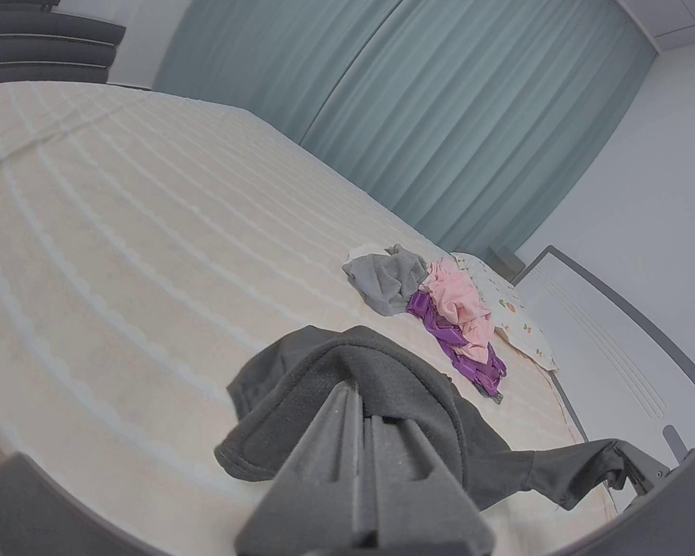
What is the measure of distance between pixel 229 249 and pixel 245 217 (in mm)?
113

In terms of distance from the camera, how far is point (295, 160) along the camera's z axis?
97.0 centimetres

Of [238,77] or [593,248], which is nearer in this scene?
[593,248]

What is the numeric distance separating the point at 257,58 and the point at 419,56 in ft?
3.635

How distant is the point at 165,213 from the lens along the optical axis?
0.337 m

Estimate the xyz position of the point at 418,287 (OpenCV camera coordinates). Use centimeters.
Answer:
(16.5, 2.4, 56.6)

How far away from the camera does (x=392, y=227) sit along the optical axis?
1.075m

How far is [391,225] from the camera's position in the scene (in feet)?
3.587

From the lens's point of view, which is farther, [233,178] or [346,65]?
[346,65]

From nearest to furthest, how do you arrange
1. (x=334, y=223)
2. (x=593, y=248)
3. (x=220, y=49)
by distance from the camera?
(x=334, y=223)
(x=593, y=248)
(x=220, y=49)

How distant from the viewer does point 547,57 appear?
3.025ft

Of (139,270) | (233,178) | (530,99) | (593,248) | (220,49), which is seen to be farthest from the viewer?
(220,49)

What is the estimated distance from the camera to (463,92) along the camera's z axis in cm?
118.9

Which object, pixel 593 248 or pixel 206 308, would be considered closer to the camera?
pixel 206 308

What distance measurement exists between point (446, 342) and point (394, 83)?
1.528 m

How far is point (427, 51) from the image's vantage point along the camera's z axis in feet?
3.651

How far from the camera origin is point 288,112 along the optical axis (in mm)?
1455

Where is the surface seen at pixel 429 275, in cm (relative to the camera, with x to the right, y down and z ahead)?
(19.3, -0.4, 56.5)

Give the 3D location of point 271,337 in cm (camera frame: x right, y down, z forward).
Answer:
(-9.7, 7.6, 31.0)

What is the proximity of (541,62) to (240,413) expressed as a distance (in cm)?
213.4

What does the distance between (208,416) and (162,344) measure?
86mm

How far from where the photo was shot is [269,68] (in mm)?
1331

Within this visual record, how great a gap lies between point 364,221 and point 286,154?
1.522 ft
